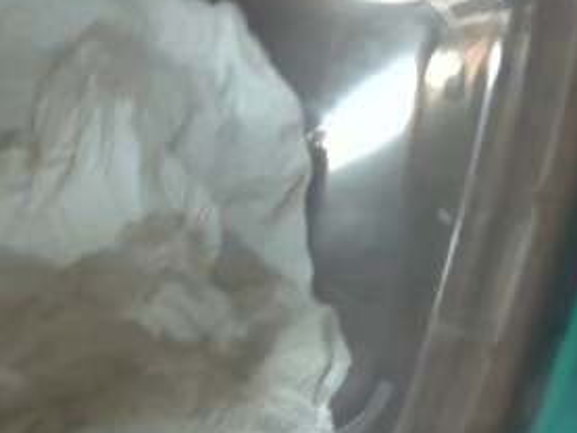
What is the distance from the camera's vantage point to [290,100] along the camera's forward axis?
0.17m

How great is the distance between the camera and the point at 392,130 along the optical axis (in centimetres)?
20.2

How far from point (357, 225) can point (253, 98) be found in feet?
0.18

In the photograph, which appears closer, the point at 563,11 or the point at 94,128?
the point at 94,128

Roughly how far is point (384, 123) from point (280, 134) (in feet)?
0.13

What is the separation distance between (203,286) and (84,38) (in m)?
0.07

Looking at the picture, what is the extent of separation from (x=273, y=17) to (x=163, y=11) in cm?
3.6

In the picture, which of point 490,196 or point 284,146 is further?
point 490,196

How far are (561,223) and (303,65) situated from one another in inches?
3.75

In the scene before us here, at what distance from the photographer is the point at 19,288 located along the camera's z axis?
0.575 feet

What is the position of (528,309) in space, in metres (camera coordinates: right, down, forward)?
(0.078, 0.030, 0.221)

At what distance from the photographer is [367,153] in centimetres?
20.2

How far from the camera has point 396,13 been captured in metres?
0.20

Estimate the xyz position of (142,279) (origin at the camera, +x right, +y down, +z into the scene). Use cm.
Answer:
(-3.8, 1.7, 17.6)

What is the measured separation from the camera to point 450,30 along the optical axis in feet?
0.65

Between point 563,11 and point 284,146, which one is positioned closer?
point 284,146

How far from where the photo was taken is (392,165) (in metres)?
0.20

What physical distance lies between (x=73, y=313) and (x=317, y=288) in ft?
0.24

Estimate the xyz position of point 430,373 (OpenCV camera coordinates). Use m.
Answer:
(0.046, 0.051, 0.218)

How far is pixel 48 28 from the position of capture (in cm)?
16.5

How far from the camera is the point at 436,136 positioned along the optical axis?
0.667 ft
